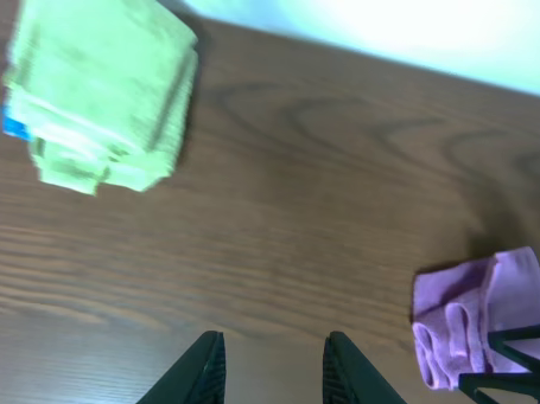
To be aimed dead at the green cloth at (100, 72), I should move in my camera view up.
From the hand's current position, the green cloth at (100, 72) is to the left.
